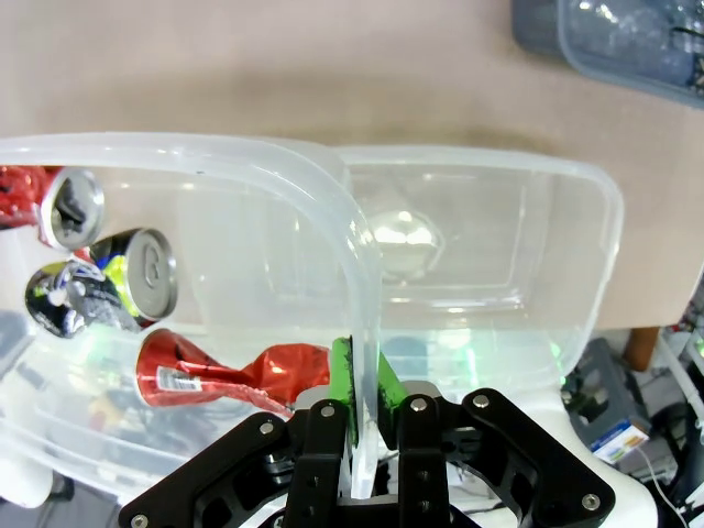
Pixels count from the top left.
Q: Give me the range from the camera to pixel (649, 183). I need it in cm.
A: I'd say 31.8 cm.
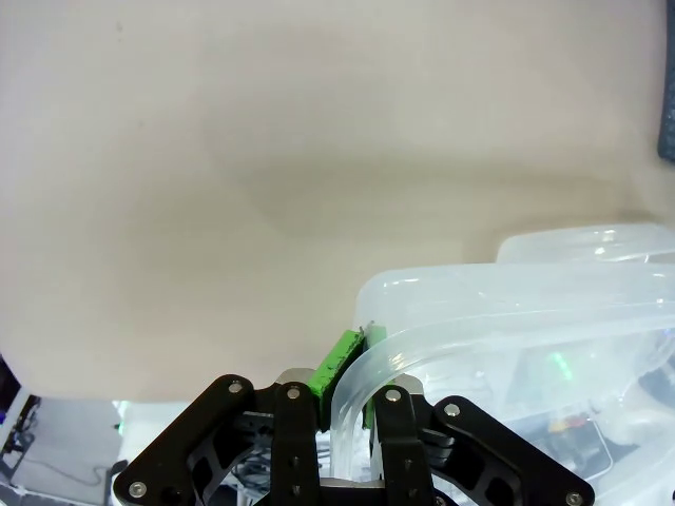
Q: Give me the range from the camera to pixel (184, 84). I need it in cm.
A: I'd say 27.6 cm.
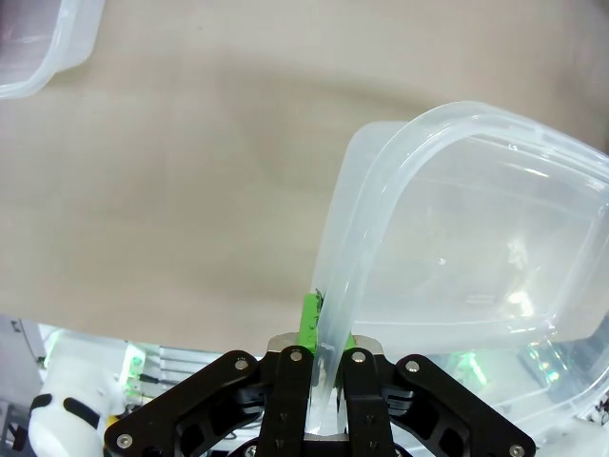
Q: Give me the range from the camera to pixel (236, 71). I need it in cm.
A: I'd say 26.4 cm.
